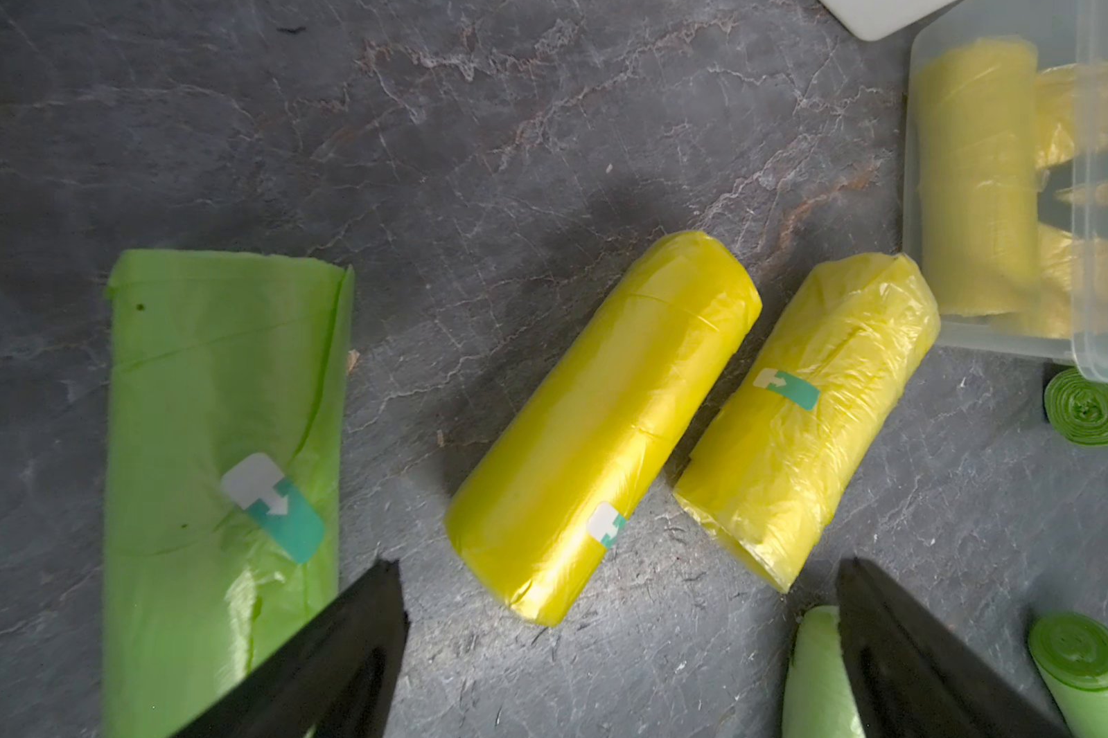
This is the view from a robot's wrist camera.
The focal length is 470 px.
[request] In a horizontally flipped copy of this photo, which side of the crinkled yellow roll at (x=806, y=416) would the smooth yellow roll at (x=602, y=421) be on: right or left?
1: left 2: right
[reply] 2: right
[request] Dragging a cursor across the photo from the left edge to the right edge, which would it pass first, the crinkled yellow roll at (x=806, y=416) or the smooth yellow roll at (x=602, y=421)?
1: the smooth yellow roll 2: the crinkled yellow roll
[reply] 1: the smooth yellow roll
